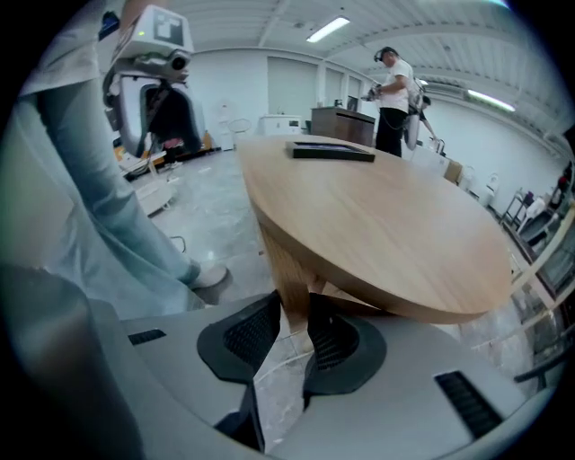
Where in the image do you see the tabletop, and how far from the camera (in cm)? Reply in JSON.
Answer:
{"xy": [377, 224], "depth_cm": 8.0}

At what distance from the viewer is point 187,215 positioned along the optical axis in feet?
2.759

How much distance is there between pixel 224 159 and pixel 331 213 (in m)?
2.637

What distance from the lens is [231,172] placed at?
1491 millimetres

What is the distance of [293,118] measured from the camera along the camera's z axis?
10.026 ft

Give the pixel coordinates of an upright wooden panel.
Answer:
(287, 269)

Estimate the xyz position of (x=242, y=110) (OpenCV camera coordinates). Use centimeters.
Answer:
(-139.2, -318.2, 279.2)

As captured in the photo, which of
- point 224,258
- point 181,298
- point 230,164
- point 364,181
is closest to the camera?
point 364,181

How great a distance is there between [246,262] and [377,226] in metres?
0.591

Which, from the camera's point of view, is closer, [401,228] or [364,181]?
[401,228]

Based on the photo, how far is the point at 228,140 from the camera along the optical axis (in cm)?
292.4

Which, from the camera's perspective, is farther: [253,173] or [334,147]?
[334,147]

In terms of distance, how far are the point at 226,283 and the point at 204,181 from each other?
1314mm

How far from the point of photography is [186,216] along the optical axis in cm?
82.3

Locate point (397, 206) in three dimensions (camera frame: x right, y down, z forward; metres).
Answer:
(0.089, -0.021, 0.100)

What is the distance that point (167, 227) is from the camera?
730mm

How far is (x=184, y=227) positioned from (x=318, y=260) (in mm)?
991

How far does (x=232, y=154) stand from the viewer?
7.923 ft

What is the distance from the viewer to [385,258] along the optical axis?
61 millimetres
